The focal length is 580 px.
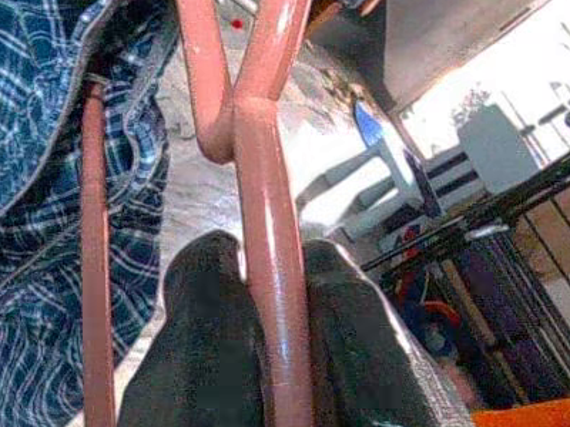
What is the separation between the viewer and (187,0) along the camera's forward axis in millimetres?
118

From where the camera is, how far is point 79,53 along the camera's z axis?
0.589ft

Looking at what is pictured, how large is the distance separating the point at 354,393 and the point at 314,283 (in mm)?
17

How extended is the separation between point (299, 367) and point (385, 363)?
0.45 inches

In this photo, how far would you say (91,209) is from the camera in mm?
179

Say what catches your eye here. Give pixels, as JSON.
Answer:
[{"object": "pink hanger", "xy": [270, 336]}]

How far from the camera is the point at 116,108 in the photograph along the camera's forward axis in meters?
0.197

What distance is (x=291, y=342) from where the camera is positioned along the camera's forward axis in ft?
0.233

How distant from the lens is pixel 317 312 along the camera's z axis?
71mm

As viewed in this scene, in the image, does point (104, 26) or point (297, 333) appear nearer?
point (297, 333)

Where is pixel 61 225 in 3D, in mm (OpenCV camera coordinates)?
(-85, 5, 212)

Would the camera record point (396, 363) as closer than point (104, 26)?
Yes

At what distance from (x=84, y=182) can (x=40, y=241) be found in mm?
51

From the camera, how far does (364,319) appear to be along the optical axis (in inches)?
2.71

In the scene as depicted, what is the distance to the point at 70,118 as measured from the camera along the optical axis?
19.4cm

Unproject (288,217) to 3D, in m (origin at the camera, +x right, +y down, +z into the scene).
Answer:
(0.000, 0.001, 0.078)
